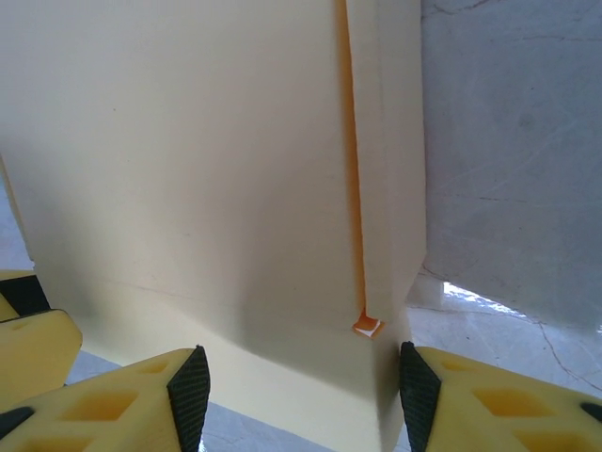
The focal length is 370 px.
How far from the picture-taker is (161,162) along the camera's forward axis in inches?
3.79

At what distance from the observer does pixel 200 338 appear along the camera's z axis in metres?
0.115

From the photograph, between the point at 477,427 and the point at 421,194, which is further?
the point at 421,194

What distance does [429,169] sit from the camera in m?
0.104

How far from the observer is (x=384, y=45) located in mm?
66

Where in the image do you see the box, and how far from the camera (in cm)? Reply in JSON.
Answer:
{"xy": [188, 169], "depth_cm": 9.2}

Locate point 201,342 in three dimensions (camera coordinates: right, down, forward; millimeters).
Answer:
(-30, 36, 116)

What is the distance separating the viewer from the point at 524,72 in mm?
87

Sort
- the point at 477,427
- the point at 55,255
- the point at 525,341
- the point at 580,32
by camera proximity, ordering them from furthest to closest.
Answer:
1. the point at 55,255
2. the point at 525,341
3. the point at 580,32
4. the point at 477,427

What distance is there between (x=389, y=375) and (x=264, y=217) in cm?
5.1

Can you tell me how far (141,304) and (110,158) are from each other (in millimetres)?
49

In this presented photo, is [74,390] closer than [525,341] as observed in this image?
Yes

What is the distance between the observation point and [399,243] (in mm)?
81

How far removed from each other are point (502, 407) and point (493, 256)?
46 millimetres

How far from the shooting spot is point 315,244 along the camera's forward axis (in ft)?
0.268

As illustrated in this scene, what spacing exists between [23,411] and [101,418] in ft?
0.042

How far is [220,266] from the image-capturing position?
3.89 inches

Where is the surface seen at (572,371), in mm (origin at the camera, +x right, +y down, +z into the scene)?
(77, 40, 102)
